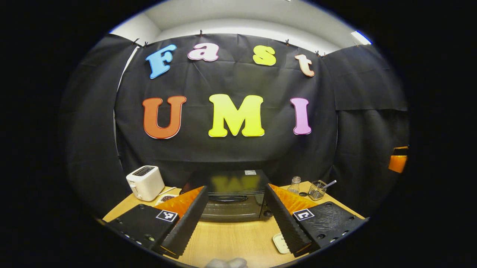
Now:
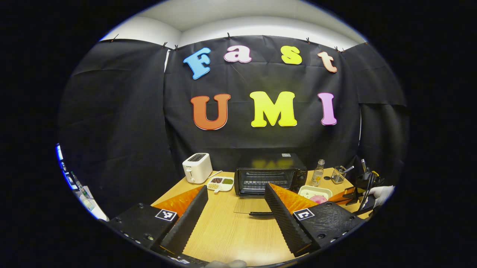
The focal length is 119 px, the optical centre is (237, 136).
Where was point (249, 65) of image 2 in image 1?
[214, 64]
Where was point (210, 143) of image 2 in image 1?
[161, 155]
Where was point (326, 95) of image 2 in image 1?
[300, 100]
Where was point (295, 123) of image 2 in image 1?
[262, 133]
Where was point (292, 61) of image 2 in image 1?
[264, 62]
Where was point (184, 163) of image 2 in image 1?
[128, 177]
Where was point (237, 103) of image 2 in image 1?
[193, 107]
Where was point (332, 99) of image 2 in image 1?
[306, 105]
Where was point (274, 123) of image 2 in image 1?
[236, 132]
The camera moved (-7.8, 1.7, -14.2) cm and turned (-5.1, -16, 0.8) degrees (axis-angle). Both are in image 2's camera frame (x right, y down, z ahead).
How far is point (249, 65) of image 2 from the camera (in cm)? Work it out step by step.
In image 1: (214, 64)
Lens distortion: too large to triangulate
Estimated depth ≈ 75.7 cm
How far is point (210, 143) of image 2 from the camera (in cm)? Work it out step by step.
In image 1: (161, 155)
Lens distortion: too large to triangulate
Estimated depth ≈ 85.3 cm
